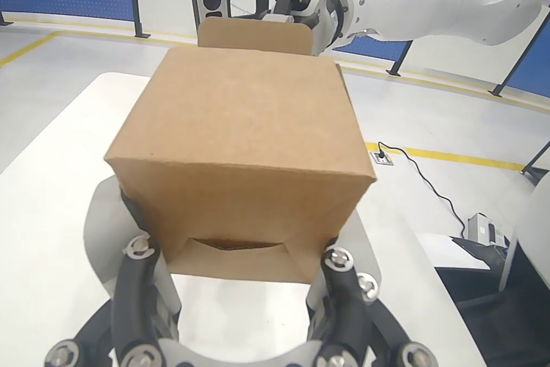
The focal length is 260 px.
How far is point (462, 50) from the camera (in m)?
2.771
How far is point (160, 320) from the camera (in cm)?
7.9
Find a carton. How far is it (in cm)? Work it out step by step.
Position in the image: (240, 140)
Opposite edges: (105, 155), (375, 173)
Size in the image = √((375 - 105)² + (173 - 155)²) = 271 px
True size ≈ 8.1 cm
Distance from the camera = focal length · true size / size in the image = 260 · 8.1 / 271 = 7.8 cm
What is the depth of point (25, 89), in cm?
170.2
